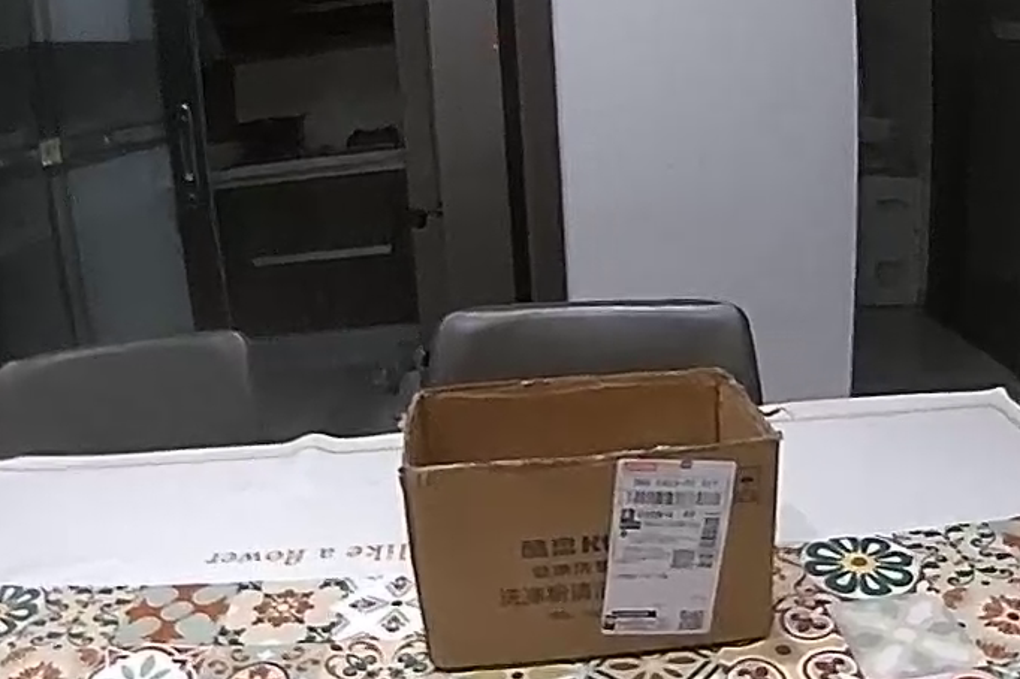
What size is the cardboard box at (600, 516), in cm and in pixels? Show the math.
Actual size ≈ 22.7 cm
Edges: (410, 532), (775, 503)
Size in pixels = √((775 − 410)² + (532 − 503)²) = 366 px
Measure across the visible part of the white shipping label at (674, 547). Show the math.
Actual size ≈ 7.2 cm
Edges: (610, 541), (721, 552)
Size in pixels = √((721 − 610)² + (552 − 541)²) = 112 px
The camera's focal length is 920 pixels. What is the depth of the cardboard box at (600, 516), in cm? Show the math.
Depth = focal length × actual size / size in pixels = 920 × 22.7 / 366 = 57.1 cm
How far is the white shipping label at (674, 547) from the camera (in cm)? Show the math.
Depth = focal length × actual size / size in pixels = 920 × 7.2 / 112 = 59.1 cm
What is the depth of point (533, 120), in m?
1.643
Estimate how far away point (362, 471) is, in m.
0.909
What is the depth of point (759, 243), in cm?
174.8
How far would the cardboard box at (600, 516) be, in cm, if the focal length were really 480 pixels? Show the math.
Depth = focal length × actual size / size in pixels = 480 × 22.7 / 366 = 29.8 cm
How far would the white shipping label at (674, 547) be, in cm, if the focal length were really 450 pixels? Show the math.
Depth = focal length × actual size / size in pixels = 450 × 7.2 / 112 = 28.9 cm
